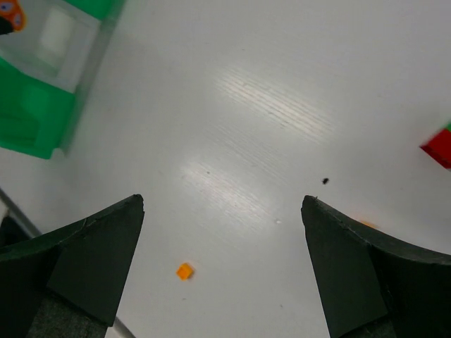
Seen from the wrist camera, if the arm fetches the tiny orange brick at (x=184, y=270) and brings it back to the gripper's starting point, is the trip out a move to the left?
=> yes
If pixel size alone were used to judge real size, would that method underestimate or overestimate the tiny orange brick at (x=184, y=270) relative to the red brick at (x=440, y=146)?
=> underestimate
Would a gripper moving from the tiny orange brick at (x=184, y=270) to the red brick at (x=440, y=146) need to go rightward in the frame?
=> yes
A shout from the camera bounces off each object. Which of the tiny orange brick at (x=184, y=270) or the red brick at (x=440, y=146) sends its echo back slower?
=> the tiny orange brick
